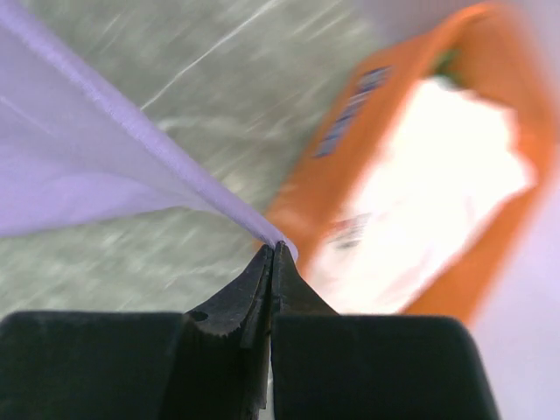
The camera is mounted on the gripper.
The point at column 329, row 59 is how far from the camera?
About 46.7 centimetres from the camera.
I'd like to know the distance between the point at column 437, row 187 and the point at column 56, row 294.
It comes to 46.8 centimetres.
Distance of the point at column 329, row 59 relative to the point at column 467, row 136?
Roughly 21.2 centimetres in a straight line.
Please determine how far apart the point at column 339, row 52 and the point at column 445, row 104 are.
Roughly 15.9 centimetres.
By what amount is the point at column 445, row 104 deeper than the point at column 125, row 100?
Depth difference is 9.4 centimetres.
Need depth of the point at column 437, row 187 from the camera.
I'd estimate 44.8 centimetres.
